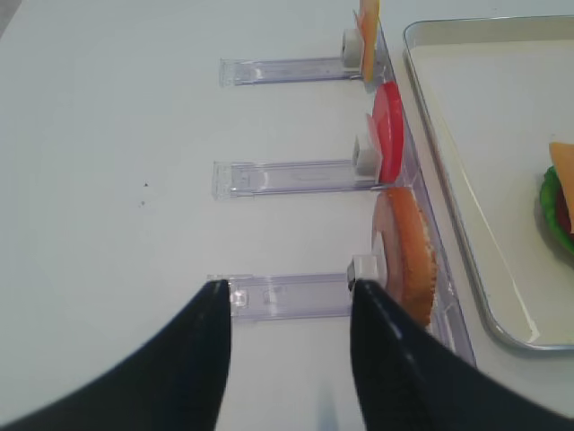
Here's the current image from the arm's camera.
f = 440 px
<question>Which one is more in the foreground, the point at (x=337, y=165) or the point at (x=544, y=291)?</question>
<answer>The point at (x=544, y=291).</answer>
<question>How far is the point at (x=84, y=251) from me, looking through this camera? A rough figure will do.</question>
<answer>Roughly 36cm.</answer>
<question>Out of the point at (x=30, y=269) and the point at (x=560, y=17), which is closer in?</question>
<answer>The point at (x=30, y=269).</answer>
